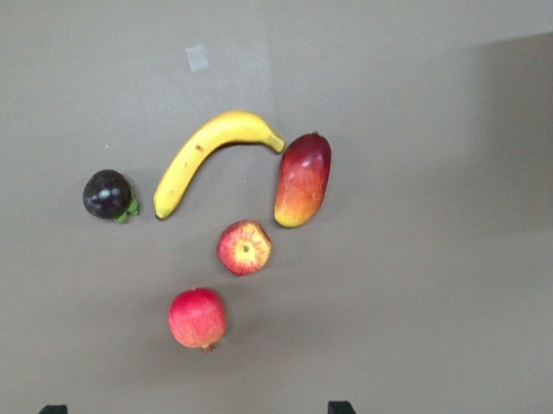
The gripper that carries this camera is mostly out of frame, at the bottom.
What lateral and vertical jog brings the TCP onto the line toward the banana at (231,128)?
(A) right 1 cm, up 18 cm
(B) right 1 cm, down 18 cm
(A) right 1 cm, up 18 cm
Tell me the along-axis distance from the gripper's tips to the banana at (231,128).
(A) 25 cm
(B) 15 cm
(C) 64 cm
(D) 40 cm
(D) 40 cm
